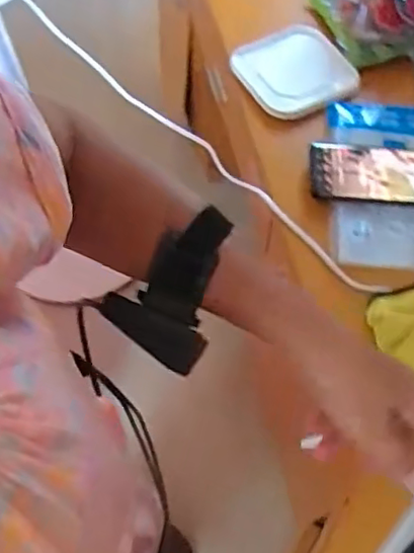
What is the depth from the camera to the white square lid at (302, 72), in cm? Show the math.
Edges: (248, 92), (339, 50)
True size across the line of sight ≈ 12.6 cm
Apparent size = sqrt((339 - 248)^2 + (92 - 50)^2) = 100 px
Focal length ≈ 620 px
Distance = focal length * true size / apparent size = 620 * 12.6 / 100 = 78.1 cm
